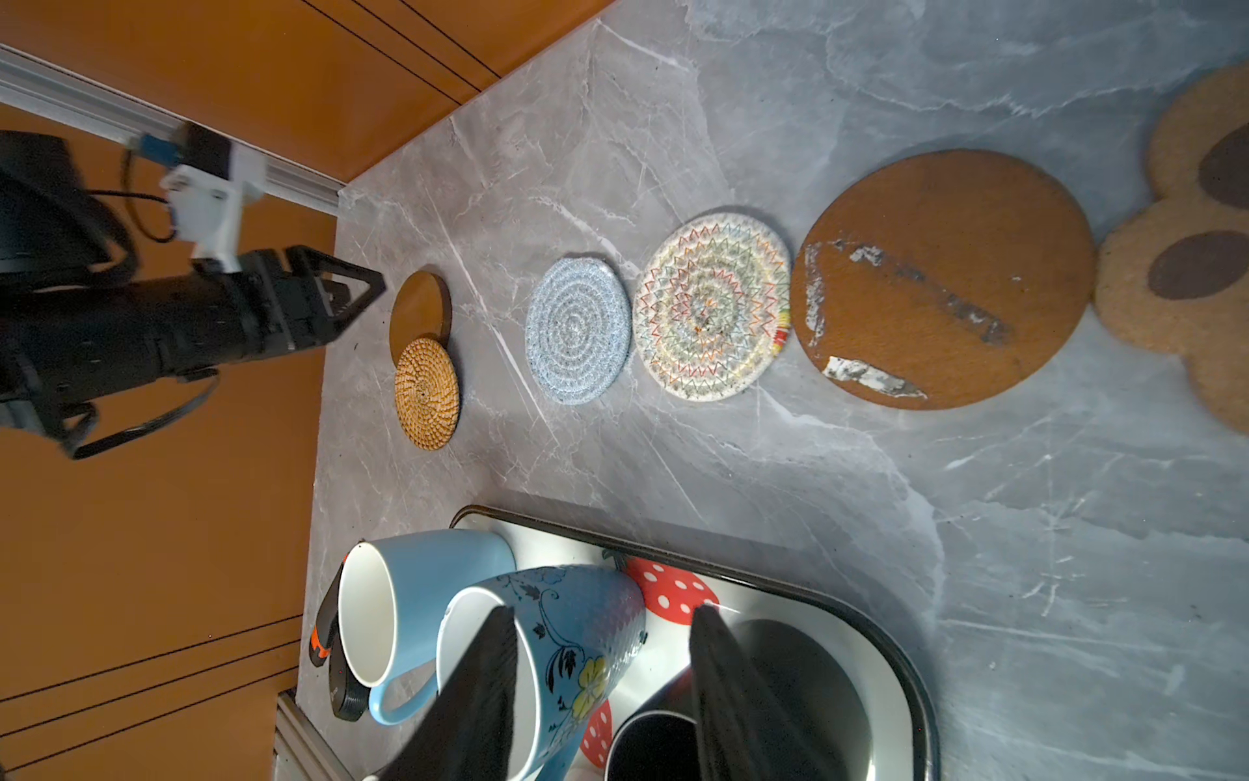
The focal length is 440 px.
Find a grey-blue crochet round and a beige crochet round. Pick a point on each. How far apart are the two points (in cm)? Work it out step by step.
Grey-blue crochet round: at (579, 323), depth ≈ 32.8 cm
Beige crochet round: at (427, 386), depth ≈ 44.5 cm
Difference across the image ≈ 16.9 cm
Depth difference = 44.5 − 32.8 = 11.7 cm
Straight-line distance = √(difference across the image² + depth difference²) = √(16.9² + 11.7²) = 20.6 cm
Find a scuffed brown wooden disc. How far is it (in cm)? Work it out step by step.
Position in the image: (943, 286)
Edge pixels: (943, 151), (943, 408)
Size in the image = 408 − 151 = 257 px
Actual size ≈ 10.6 cm
Depth = focal length × actual size ÷ size in the image = 440 × 10.6 ÷ 257 = 18.1 cm
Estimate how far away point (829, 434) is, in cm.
22.4
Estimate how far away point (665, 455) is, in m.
0.282
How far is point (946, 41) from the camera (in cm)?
20.6
